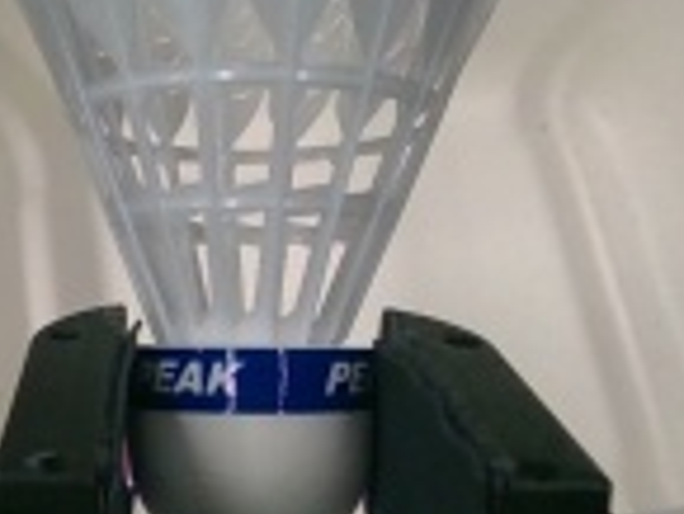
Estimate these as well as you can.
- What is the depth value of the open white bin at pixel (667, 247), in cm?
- Around 34.5 centimetres.
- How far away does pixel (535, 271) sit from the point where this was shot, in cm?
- 34.8 centimetres.
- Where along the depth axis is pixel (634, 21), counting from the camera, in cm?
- Its depth is about 34.7 centimetres.
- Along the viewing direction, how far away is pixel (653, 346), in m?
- About 0.338 metres.
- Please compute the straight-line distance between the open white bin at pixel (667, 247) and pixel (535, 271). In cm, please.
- Roughly 4.0 centimetres in a straight line.
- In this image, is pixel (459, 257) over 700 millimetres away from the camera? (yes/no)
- no
